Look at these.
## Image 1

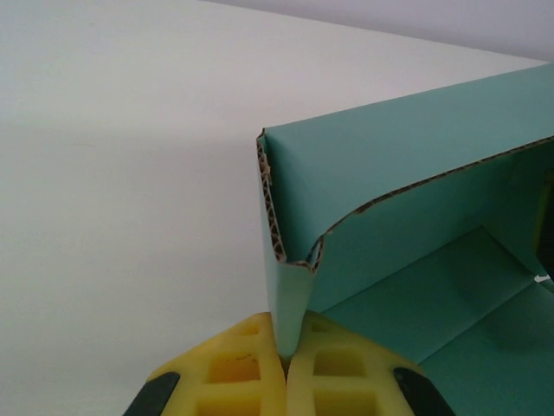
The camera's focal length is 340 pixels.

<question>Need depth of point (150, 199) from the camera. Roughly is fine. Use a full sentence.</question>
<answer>The camera sees point (150, 199) at a depth of 26cm.</answer>
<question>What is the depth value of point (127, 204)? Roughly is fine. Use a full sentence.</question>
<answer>The z-distance from the camera to point (127, 204) is 26cm.</answer>
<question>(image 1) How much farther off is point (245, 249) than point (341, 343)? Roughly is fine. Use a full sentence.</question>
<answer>Relative to point (341, 343), point (245, 249) is further back by 19cm.</answer>
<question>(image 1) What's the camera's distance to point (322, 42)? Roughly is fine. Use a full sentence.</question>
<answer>Looking through the camera, point (322, 42) is about 45cm away.</answer>
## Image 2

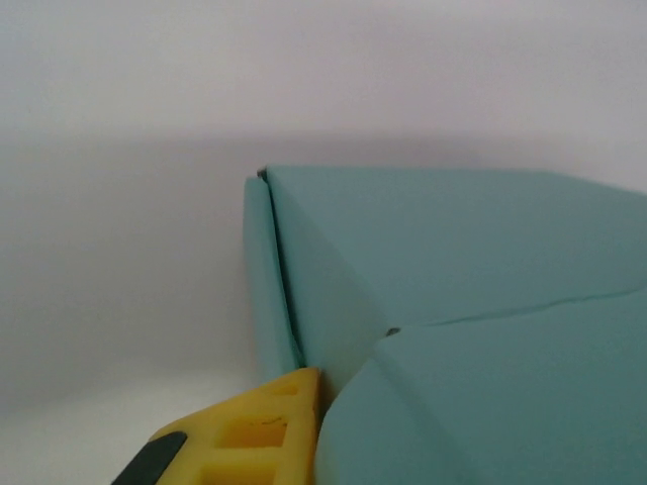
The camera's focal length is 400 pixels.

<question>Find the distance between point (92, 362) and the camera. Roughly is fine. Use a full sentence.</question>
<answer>The range from the camera to point (92, 362) is 14cm.</answer>
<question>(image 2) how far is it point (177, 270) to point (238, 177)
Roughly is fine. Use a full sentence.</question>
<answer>As the crow flies, point (177, 270) to point (238, 177) is 5cm.</answer>
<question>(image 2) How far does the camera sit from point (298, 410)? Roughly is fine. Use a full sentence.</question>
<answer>Point (298, 410) lies at roughly 7cm from the camera.</answer>
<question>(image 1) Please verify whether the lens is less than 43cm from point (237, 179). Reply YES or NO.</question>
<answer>YES.</answer>
